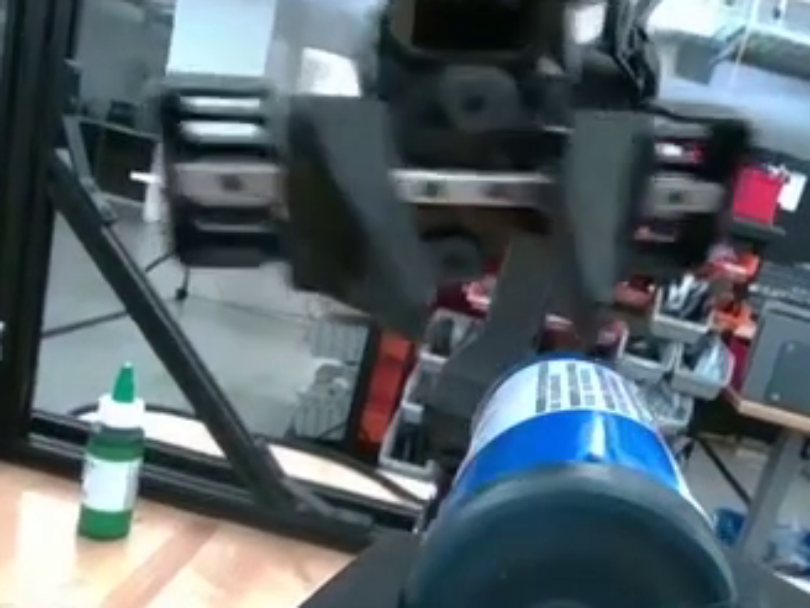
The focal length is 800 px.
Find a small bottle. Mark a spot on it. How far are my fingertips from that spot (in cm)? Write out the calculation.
Where the fingertips would meet: pixel (539, 551), depth ≈ 10.9 cm
Small bottle: pixel (114, 451), depth ≈ 52.3 cm
Forward = object depth - fingertip depth = 52.3 - 10.9 = 41.4 cm
Right of the fingertips ≈ -24.1 cm
Down from the fingertips ≈ 0.5 cm
Straight-line distance = √(forward² + right² + down²) = √(41.4² + (-24.1)² + 0.5²) = 47.9 cm
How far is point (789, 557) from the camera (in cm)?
273.8
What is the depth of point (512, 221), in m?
0.25
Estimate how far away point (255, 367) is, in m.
3.36
